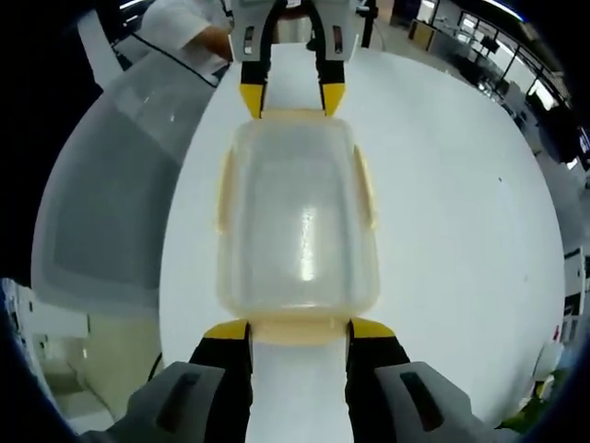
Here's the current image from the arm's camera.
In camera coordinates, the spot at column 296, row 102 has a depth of 0.276 m.
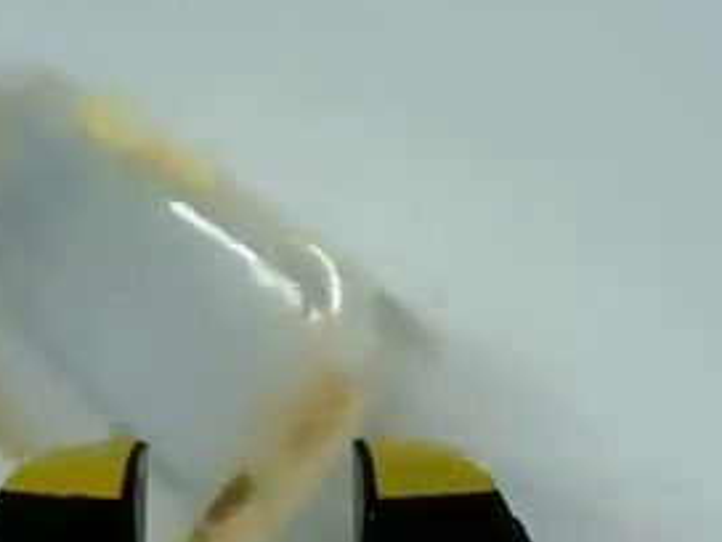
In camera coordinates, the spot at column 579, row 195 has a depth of 0.201 m.
